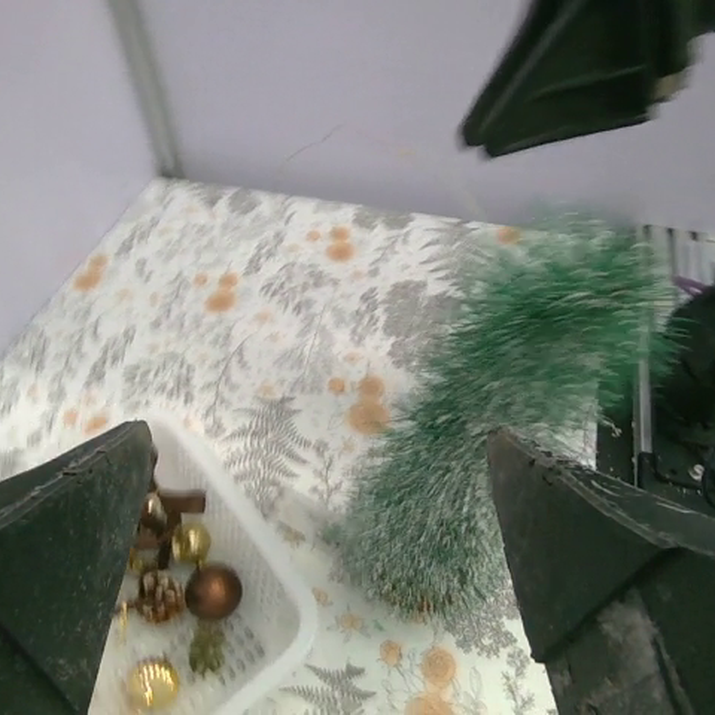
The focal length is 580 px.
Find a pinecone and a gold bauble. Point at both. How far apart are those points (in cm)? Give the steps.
Pinecone: pixel (160, 602), depth ≈ 47.5 cm
Gold bauble: pixel (152, 684), depth ≈ 44.4 cm
Offset in the image plane ≈ 5.1 cm
Depth offset = 47.5 − 44.4 = 3.1 cm
Straight-line distance = √(offset in the image plane² + depth offset²) = √(5.1² + 3.1²) = 6.0 cm
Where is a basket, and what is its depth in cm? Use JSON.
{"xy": [271, 629], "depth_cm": 48.6}
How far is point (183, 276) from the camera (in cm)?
80.4
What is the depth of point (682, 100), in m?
0.680
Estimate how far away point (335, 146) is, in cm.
86.4
